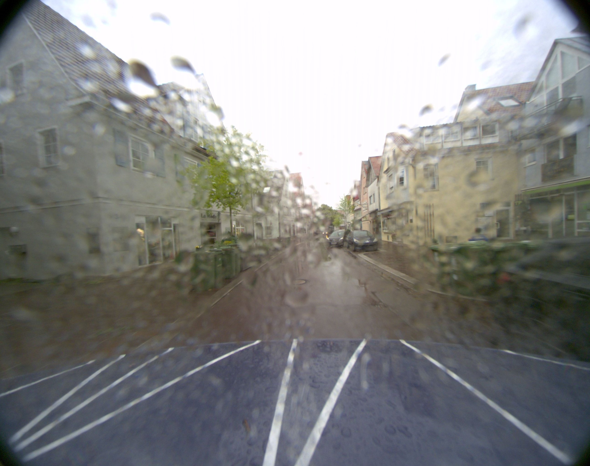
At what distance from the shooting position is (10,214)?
8.21 meters

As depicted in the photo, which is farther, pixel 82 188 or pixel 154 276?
pixel 154 276

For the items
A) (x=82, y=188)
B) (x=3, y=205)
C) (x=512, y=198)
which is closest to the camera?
(x=82, y=188)

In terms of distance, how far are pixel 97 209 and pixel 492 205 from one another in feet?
68.8

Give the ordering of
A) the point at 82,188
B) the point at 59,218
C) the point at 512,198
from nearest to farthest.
1. the point at 82,188
2. the point at 59,218
3. the point at 512,198

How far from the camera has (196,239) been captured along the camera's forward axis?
11.6 metres

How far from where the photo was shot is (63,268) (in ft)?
25.0

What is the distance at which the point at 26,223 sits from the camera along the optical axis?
8023mm

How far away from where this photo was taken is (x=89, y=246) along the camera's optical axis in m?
7.23

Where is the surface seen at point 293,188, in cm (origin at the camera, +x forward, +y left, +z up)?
(4439, 56, 997)

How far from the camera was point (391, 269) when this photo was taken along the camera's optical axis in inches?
323

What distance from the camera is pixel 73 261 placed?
24.6ft

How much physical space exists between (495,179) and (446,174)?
2938mm

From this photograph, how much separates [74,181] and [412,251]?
1867 cm

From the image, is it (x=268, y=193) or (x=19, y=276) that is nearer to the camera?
(x=19, y=276)

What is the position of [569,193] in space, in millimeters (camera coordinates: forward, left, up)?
(10724, -14151, 2176)

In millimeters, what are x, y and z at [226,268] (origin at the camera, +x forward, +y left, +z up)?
(6850, 2318, -1084)

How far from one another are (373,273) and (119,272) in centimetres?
961

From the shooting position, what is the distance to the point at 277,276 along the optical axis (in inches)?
314

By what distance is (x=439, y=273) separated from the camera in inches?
200

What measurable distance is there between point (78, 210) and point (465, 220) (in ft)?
67.1

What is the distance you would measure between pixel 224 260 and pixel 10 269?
9.76m

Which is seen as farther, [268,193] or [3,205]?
[268,193]
